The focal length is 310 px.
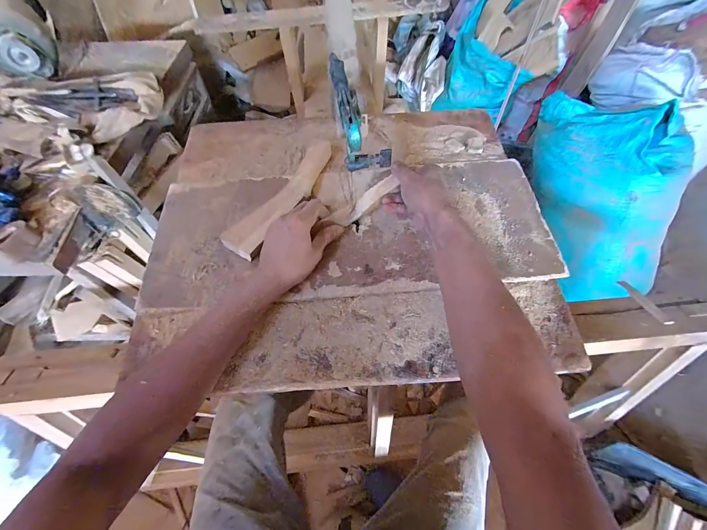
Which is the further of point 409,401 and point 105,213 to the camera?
point 409,401

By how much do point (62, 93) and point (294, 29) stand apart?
0.645m

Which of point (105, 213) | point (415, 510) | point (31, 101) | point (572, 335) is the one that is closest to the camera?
point (572, 335)

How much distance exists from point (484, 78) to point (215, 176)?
126.0 cm

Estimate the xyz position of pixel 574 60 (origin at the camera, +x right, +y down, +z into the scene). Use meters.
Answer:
(0.855, -0.791, 1.192)

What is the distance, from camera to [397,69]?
1.571 meters

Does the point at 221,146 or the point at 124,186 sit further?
the point at 124,186

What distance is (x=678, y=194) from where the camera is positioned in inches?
36.61

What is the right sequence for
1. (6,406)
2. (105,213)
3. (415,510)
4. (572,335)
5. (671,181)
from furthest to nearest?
1. (671,181)
2. (105,213)
3. (6,406)
4. (415,510)
5. (572,335)

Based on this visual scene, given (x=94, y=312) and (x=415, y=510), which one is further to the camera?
(x=94, y=312)

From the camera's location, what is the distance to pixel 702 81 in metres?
0.917

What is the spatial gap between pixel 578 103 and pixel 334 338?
3.902 ft

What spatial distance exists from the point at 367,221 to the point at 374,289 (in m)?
0.120

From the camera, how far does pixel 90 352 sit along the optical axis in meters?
0.652

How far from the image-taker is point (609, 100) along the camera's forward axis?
1101 millimetres

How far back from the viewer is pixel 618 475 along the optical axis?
923 mm

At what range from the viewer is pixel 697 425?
1107 millimetres

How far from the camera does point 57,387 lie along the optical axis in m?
0.615

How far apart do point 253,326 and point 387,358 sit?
18.2cm

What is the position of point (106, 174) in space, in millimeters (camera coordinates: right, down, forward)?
(-568, -209, 708)

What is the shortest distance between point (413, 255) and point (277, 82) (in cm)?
132.8

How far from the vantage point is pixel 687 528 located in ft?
2.639

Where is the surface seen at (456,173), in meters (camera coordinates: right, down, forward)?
(0.180, -0.160, 0.540)
